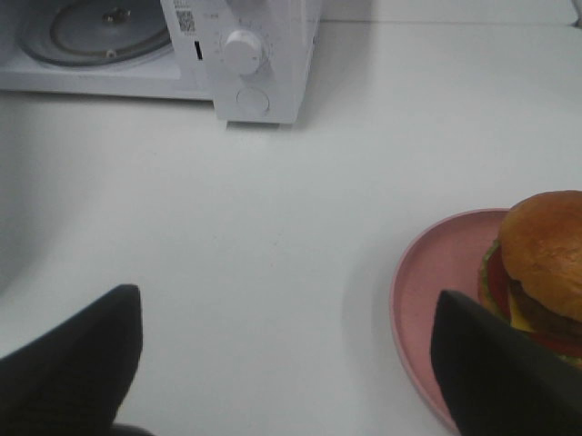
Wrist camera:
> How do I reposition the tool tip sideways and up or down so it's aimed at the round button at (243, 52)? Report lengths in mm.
left 38, up 51
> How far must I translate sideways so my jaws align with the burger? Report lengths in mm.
right 143
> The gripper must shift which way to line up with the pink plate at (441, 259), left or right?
right
